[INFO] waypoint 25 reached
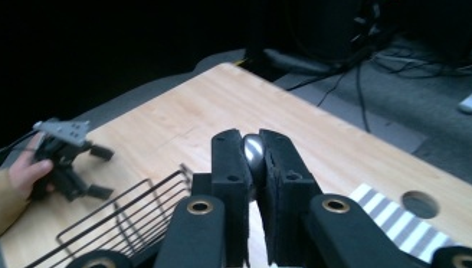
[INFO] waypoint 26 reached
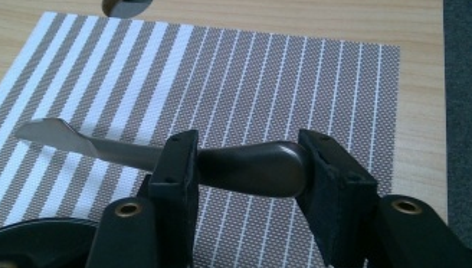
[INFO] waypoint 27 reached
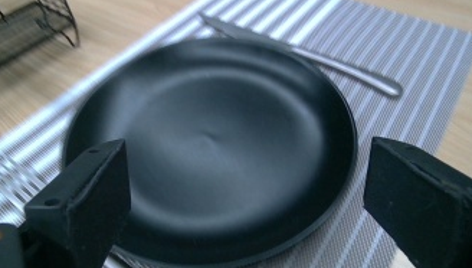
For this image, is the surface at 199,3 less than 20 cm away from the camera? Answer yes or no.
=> No.
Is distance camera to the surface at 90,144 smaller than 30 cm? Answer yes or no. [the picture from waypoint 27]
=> Yes.
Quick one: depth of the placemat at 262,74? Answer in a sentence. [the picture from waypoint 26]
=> I'd say 22.3 cm.
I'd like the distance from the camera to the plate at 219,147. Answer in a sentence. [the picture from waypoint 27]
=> The plate at 219,147 sits about 24.6 cm away.
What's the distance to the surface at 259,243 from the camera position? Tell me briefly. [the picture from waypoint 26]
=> Approximately 17.6 cm.
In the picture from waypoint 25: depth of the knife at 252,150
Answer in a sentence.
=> The depth is 9.7 cm.
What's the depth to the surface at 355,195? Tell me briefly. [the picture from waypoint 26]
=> Estimated at 7.1 cm.
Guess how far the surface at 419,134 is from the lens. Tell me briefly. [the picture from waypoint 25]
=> 146.4 cm.
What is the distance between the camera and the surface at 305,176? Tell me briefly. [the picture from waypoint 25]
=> Somewhere near 7.8 cm.
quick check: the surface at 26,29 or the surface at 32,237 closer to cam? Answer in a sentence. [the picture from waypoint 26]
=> It looks like the surface at 32,237 is nearer.
